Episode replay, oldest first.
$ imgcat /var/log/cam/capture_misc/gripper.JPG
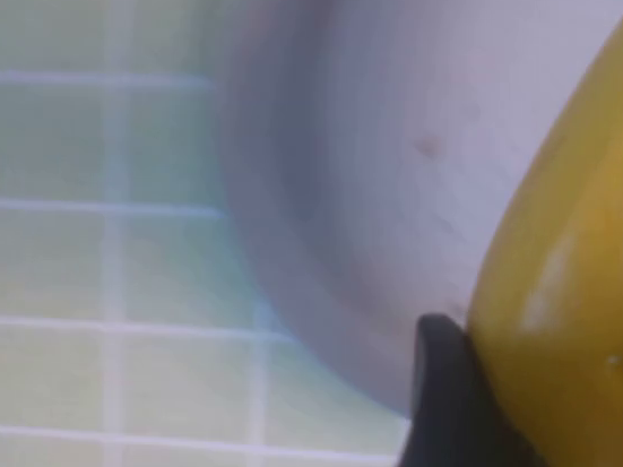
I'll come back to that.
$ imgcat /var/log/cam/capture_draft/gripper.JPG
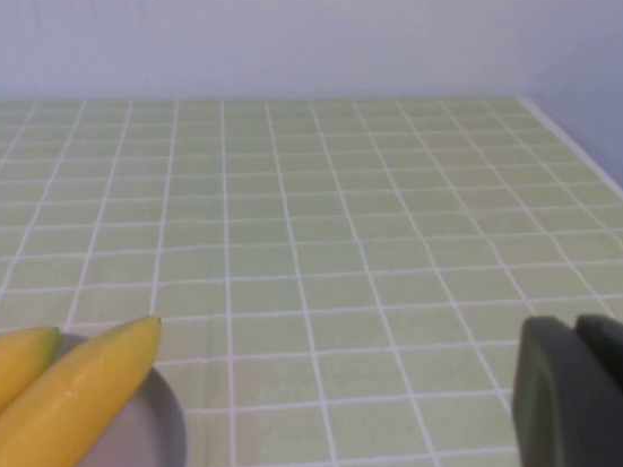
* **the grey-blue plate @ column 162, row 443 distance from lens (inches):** 13
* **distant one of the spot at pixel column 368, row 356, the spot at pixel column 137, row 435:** spot at pixel column 368, row 356
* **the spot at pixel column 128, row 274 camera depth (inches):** 18
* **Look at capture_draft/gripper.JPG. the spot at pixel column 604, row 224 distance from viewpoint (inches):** 21
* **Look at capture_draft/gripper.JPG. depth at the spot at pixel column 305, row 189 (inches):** 23
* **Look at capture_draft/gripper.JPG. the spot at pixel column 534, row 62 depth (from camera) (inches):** 30
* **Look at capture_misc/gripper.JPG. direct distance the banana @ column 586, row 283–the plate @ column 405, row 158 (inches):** 4
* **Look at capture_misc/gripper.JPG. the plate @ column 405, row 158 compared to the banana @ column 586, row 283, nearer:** banana
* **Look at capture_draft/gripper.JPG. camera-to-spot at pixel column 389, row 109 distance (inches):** 29
